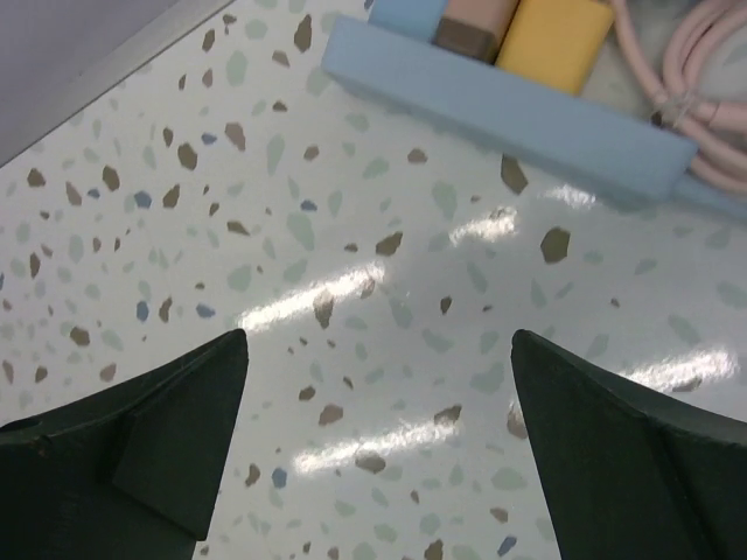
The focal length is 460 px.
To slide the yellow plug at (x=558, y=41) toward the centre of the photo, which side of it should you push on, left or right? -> right
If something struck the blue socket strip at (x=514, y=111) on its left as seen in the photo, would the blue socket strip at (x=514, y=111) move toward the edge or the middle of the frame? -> the edge
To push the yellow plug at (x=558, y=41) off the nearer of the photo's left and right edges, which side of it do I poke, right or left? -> left
